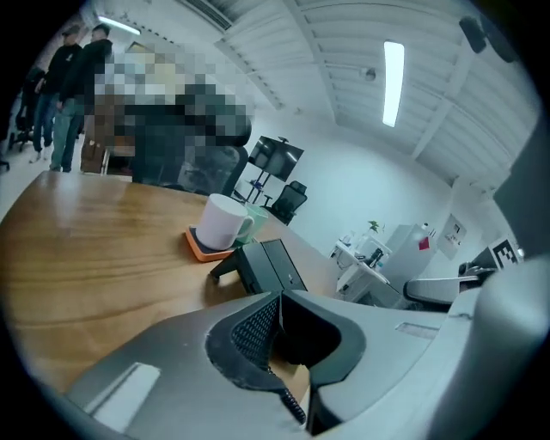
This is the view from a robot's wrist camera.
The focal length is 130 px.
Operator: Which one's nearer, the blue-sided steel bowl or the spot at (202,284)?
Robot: not in frame
Operator: Which is nearer to the camera, would you say: the spot at (266,107) or the spot at (210,202)?
Robot: the spot at (210,202)
Operator: Where in the image can you see an orange tray?
Robot: (196,247)
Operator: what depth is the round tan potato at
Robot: no round tan potato in this image
